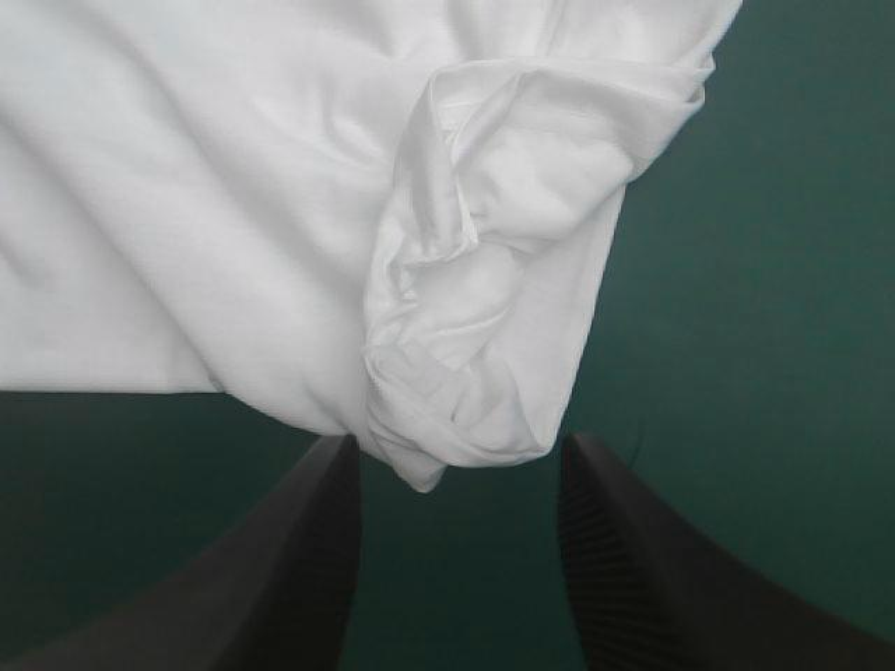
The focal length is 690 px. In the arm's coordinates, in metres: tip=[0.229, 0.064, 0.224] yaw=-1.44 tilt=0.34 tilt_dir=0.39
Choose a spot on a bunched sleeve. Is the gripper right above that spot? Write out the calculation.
Bunched sleeve: at (462, 350)
Where the gripper would land: (480, 381)
Error right in the image ~ -0.007 m
Error up in the image ~ 0.011 m
Image right, in the arm's axes = (cos(yaw), sin(yaw)) = (cos(-1.44), sin(-1.44)) = (0.130, -0.991)
Image up, in the arm's axes = (-sin(yaw), cos(yaw)) = (0.991, 0.130)
Move = error right * image right + error up * image up = -0.007 * (0.130, -0.991) + 0.011 * (0.991, 0.130) = (0.010, 0.008) m
Target = tip + move = (0.229, 0.064) + (0.010, 0.008) = (0.239, 0.072) m
Length of the move = sqrt(0.010**2 + 0.008**2) = 0.013 m
Lined up (within 0.02 m)? 0.013 < 0.02, so yes
